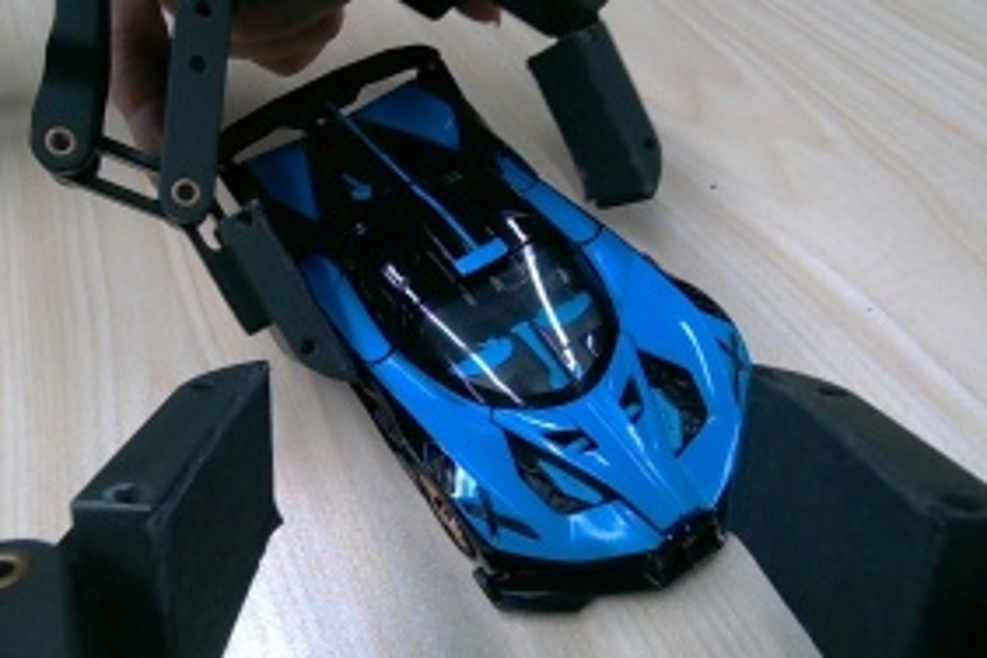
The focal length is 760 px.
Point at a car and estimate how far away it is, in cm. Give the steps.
Pixel: (551, 372)
Opposite edges: (368, 407), (620, 243)
Size in the image = √((620 − 368)² + (407 − 243)²) = 301 px
True size ≈ 6.3 cm
Depth = focal length × true size ÷ size in the image = 760 × 6.3 ÷ 301 = 15.9 cm
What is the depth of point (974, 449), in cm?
14.7
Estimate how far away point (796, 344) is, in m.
0.168
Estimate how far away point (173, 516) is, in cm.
6.7
